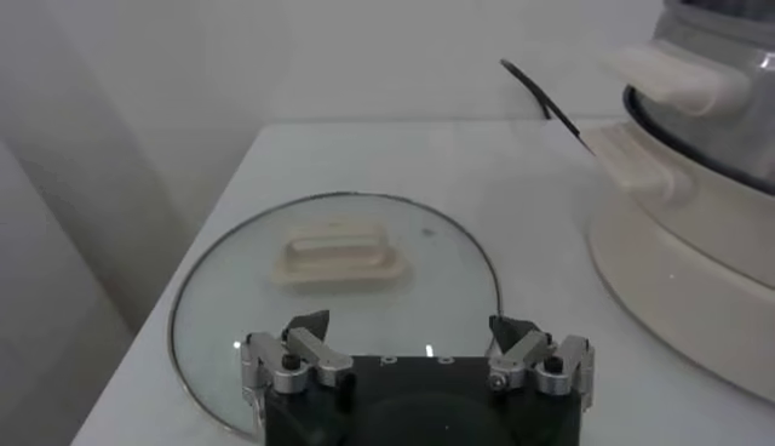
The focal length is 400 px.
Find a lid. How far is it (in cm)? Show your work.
Location: (418, 313)
Edges: (171, 353), (478, 246)
Apparent size = √((478 − 171)² + (353 − 246)²) = 325 px
Physical size ≈ 28.4 cm
Distance = focal length × physical size ÷ apparent size = 400 × 28.4 ÷ 325 = 35.0 cm
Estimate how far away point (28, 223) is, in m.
0.526
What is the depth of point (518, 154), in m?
0.541
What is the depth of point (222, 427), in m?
0.266
